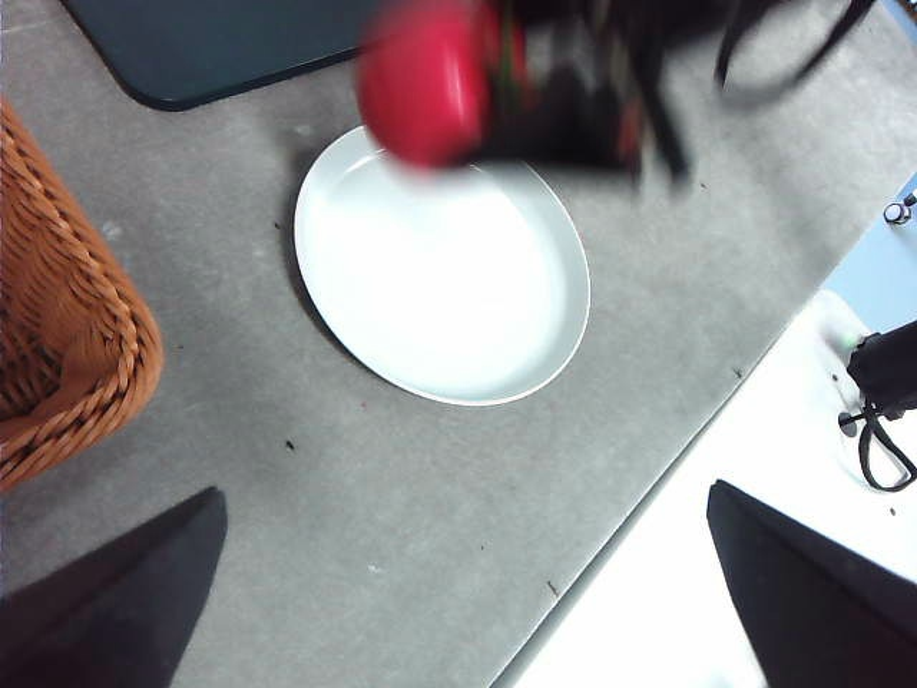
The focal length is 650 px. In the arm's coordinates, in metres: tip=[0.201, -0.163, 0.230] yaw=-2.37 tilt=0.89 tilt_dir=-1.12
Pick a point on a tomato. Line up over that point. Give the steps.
Tomato: at (426, 79)
Where the gripper would land: (305, 609)
Gap right in the image: about -0.004 m
Gap up in the image: about 0.143 m
Image right, in the arm's axes = (cos(yaw), sin(yaw)) = (cos(-2.37), sin(-2.37)) = (-0.717, -0.697)
Image up, in the arm's axes = (-sin(yaw), cos(yaw)) = (0.697, -0.717)
Move = gap right * image right + gap up * image up = -0.004 * (-0.717, -0.697) + 0.143 * (0.697, -0.717) = (0.103, -0.100) m
Target = tip + move = (0.201, -0.163) + (0.103, -0.100) = (0.304, -0.263) m
Length of the move = sqrt(0.103^2 + (-0.100)^2) = 0.144 m
Lined up before the move (within 0.02 m)? 0.144 >= 0.02, so no
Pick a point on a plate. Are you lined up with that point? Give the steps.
Plate: at (430, 330)
Where the gripper would land: (305, 609)
Gap right in the image: about 0.052 m
Gap up in the image: about 0.150 m
Image right, in the arm's axes = (cos(yaw), sin(yaw)) = (cos(-2.37), sin(-2.37)) = (-0.717, -0.697)
Image up, in the arm's axes = (-sin(yaw), cos(yaw)) = (0.697, -0.717)
Move = gap right * image right + gap up * image up = 0.052 * (-0.717, -0.697) + 0.150 * (0.697, -0.717) = (0.067, -0.144) m
Target = tip + move = (0.201, -0.163) + (0.067, -0.144) = (0.268, -0.307) m
Length of the move = sqrt(0.067^2 + (-0.144)^2) = 0.159 m
Lined up (within 0.02 m)? 0.159 >= 0.02, so no
